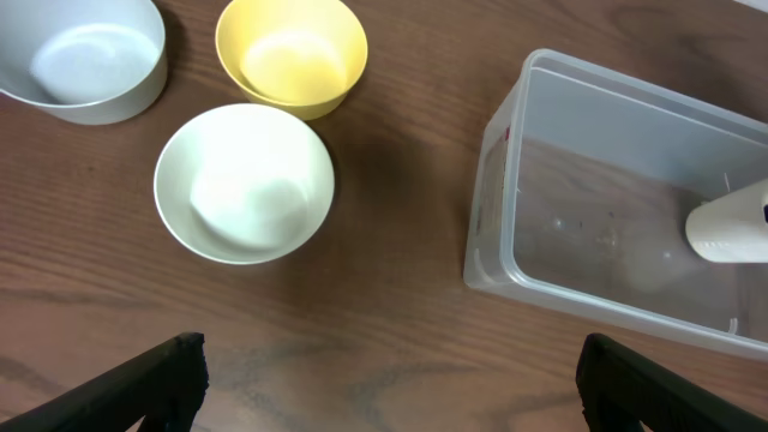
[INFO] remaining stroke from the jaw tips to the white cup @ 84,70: 26 cm
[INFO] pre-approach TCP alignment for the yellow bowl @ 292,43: left: 9 cm, then up: 6 cm
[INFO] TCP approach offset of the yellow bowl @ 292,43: 32 cm
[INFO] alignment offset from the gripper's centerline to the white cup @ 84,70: left: 25 cm, then up: 4 cm
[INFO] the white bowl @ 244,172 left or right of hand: left
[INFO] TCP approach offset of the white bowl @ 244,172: 23 cm
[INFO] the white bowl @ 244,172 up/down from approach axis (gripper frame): down: 3 cm
